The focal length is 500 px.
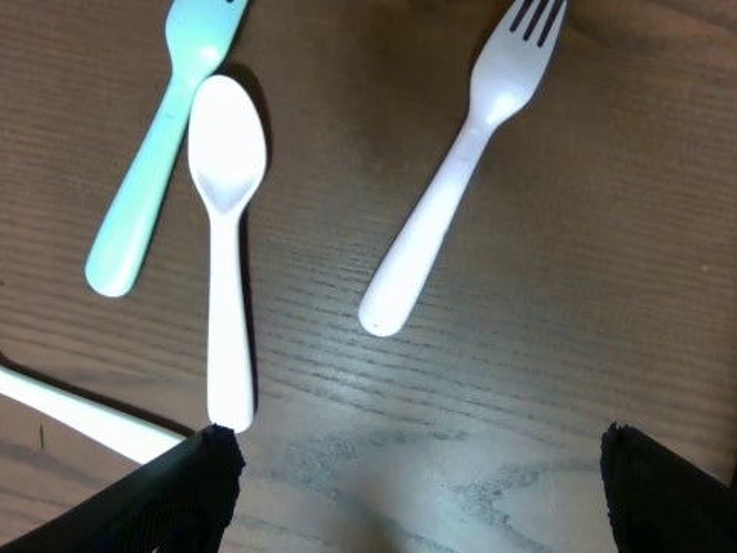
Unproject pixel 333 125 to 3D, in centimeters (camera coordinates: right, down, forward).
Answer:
(-1.4, -6.4, 21.3)

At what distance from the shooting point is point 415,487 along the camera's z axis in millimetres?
249

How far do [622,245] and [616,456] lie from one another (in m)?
0.148

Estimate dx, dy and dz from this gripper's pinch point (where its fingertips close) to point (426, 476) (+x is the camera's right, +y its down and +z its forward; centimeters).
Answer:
(2.1, 6.6, 15.2)

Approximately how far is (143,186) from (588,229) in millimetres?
193

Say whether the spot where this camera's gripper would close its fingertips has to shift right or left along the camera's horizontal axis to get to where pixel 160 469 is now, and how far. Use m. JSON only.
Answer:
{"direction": "left", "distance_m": 0.039}

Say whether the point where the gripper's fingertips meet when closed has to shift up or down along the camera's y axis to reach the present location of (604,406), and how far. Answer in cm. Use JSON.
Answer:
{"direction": "down", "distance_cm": 2.8}

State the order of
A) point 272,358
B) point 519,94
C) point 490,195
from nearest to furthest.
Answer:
point 519,94 → point 490,195 → point 272,358

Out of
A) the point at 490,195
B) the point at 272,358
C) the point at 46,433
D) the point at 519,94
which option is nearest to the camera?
the point at 519,94

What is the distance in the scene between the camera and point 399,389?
0.237 meters

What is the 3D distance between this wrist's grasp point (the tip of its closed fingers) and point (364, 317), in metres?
0.133

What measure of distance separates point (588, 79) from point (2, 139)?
0.253 metres

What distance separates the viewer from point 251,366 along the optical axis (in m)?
0.242

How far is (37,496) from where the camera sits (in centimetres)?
27.4

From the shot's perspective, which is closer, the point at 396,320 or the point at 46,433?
the point at 396,320

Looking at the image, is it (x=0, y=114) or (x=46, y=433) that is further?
(x=46, y=433)

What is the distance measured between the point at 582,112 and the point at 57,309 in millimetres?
254

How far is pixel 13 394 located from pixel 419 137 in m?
0.229

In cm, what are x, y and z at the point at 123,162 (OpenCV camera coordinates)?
(-10.6, -5.0, 22.7)

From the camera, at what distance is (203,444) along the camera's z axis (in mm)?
89

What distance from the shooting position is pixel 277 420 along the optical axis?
248 mm

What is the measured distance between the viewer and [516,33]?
18.8 centimetres

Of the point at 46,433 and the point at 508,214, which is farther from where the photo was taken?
the point at 46,433

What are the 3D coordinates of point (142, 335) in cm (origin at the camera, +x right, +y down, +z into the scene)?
(-10.6, 2.8, 24.6)

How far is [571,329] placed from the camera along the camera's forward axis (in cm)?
22.1

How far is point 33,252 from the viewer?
242 millimetres

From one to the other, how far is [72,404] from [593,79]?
281 millimetres
